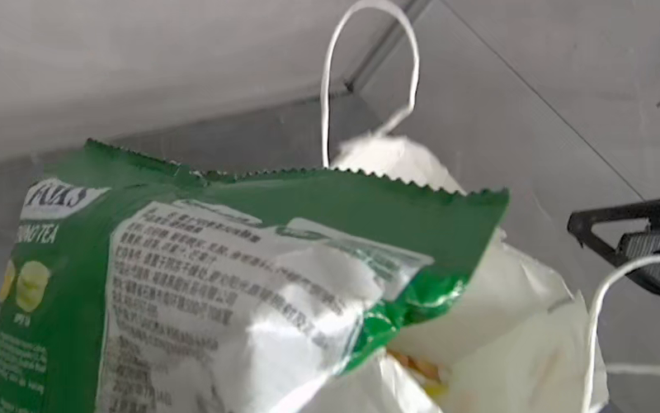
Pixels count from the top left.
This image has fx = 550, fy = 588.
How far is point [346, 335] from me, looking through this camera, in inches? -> 3.6 in.
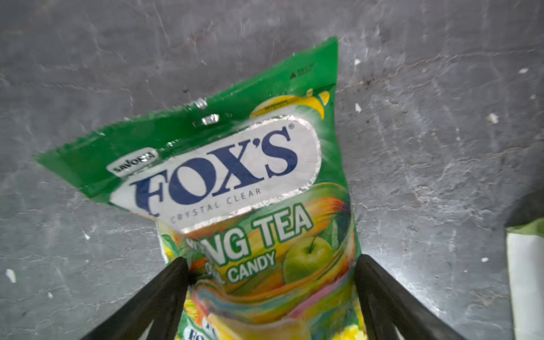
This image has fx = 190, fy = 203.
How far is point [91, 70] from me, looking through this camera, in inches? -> 4.9 in.
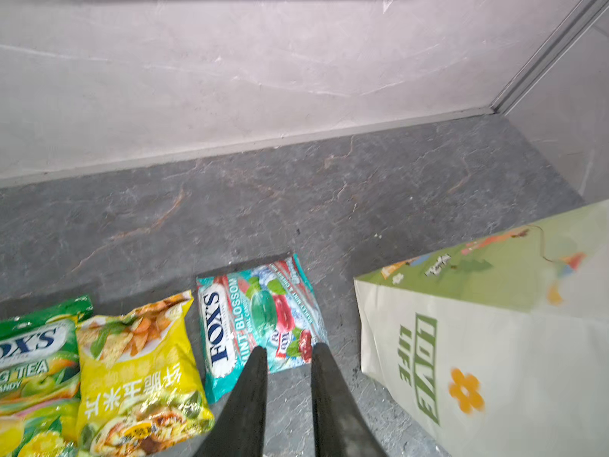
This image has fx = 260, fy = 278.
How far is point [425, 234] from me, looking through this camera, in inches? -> 17.6 in.
